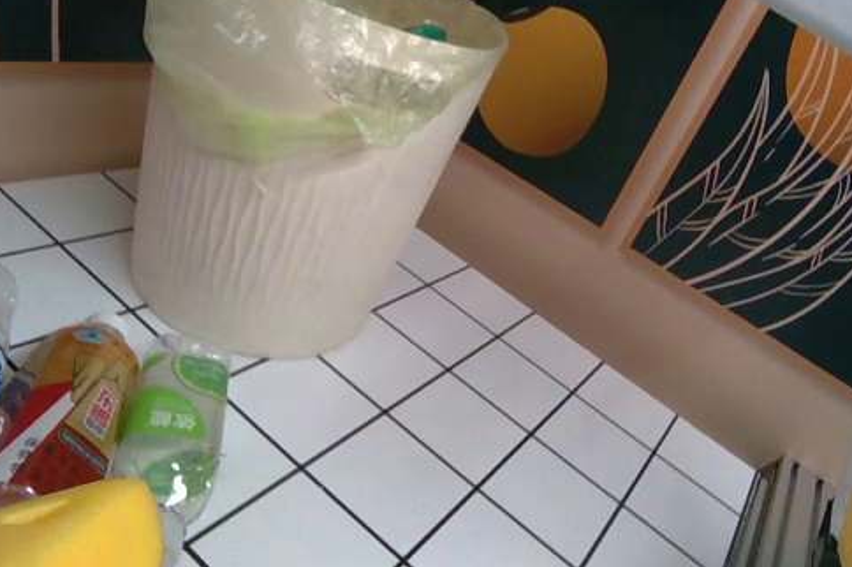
Does hugging the right side of the frame give more or less clearance from the bin @ x=284, y=224 than hugging the left side?
more
If you had to point to where the green-label bottle @ x=169, y=427 is, would you point right or left of centre?
left
